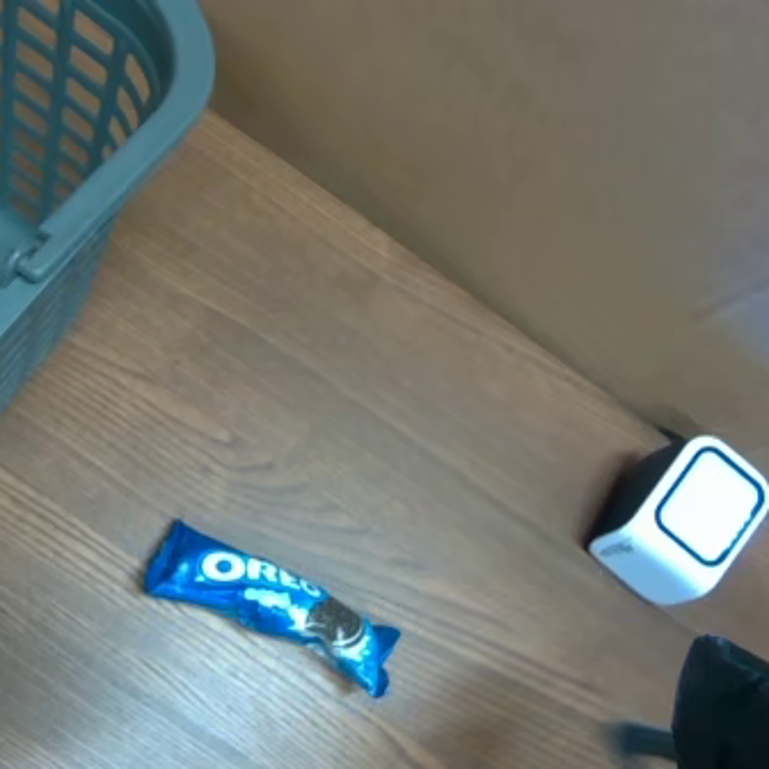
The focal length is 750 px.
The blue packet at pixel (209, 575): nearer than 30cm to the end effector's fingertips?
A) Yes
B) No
B)
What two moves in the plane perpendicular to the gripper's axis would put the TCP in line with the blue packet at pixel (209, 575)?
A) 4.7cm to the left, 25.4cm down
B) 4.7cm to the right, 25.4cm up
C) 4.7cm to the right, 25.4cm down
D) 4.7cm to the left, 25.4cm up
A)
